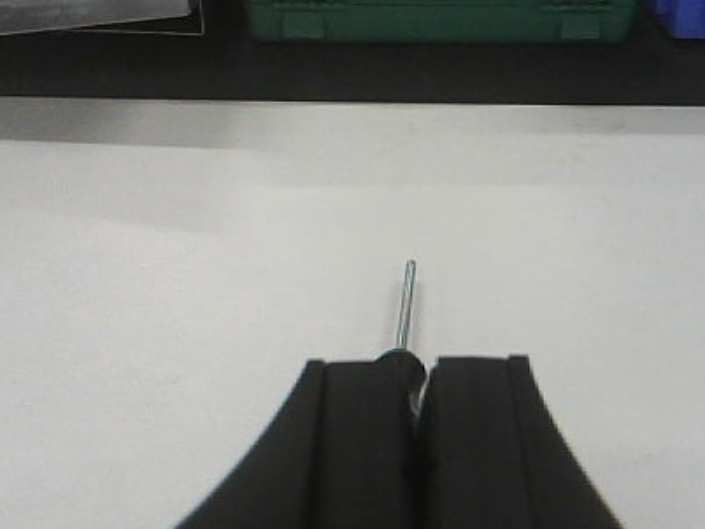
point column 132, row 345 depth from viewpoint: 464 mm
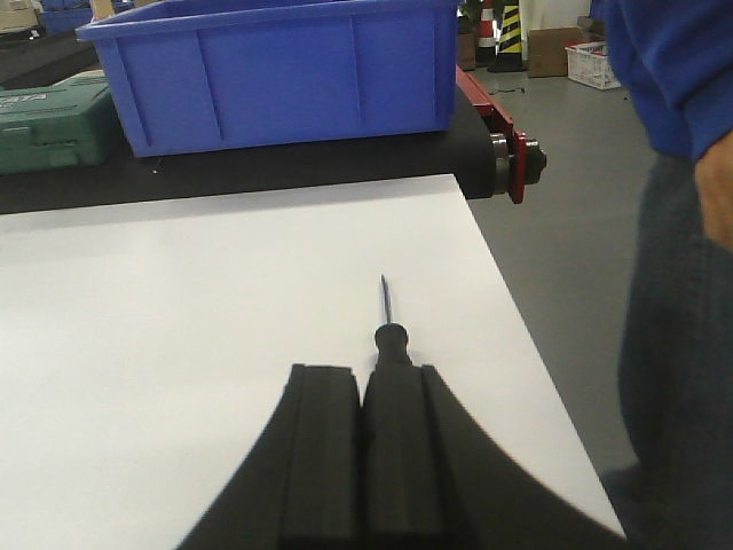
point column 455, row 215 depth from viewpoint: 638 mm
